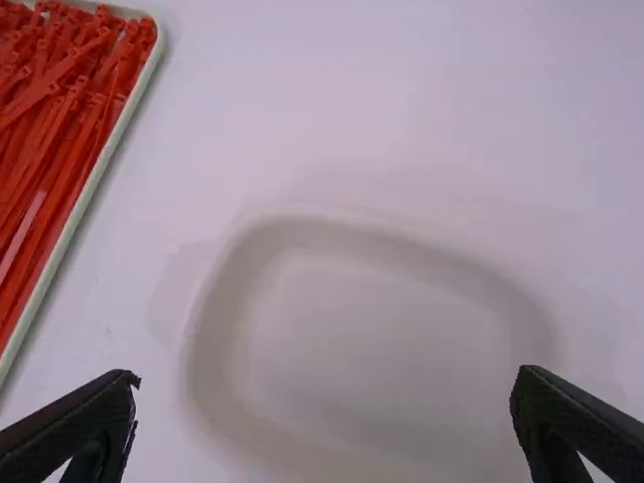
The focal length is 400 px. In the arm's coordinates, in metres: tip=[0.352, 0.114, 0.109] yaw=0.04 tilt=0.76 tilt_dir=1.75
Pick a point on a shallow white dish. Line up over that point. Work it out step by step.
Shallow white dish: at (371, 332)
Where the gripper would land: (357, 376)
Error right in the image ~ 0.009 m
Error up in the image ~ 0.026 m
Image right, in the arm's axes = (cos(yaw), sin(yaw)) = (cos(0.04), sin(0.04)) = (0.999, 0.040)
Image up, in the arm's axes = (-sin(yaw), cos(yaw)) = (-0.040, 0.999)
Move = error right * image right + error up * image up = 0.009 * (0.999, 0.040) + 0.026 * (-0.040, 0.999) = (0.008, 0.026) m
Goal = tip + move = (0.352, 0.114) + (0.008, 0.026) = (0.360, 0.140) m
Length of the move = sqrt(0.008**2 + 0.026**2) = 0.027 m
Already lined up (within 0.02 m)? 0.027 >= 0.02, so no
